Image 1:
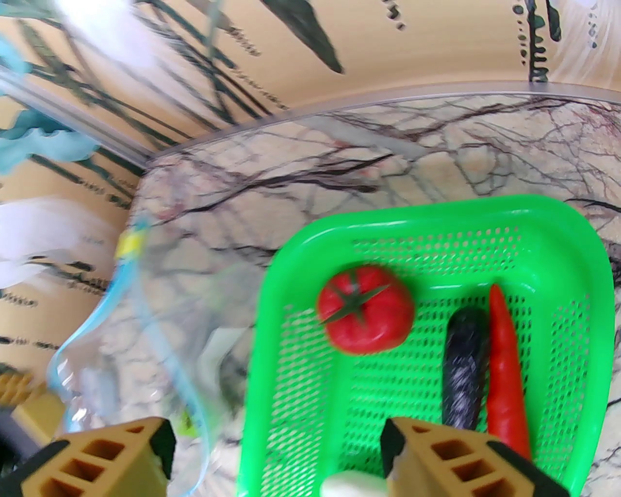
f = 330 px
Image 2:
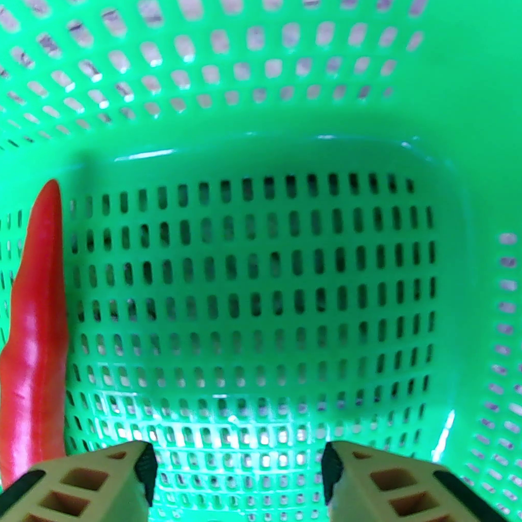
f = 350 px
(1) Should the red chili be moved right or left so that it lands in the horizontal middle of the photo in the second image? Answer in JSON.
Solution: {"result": "right"}
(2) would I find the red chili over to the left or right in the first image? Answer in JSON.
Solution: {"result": "right"}
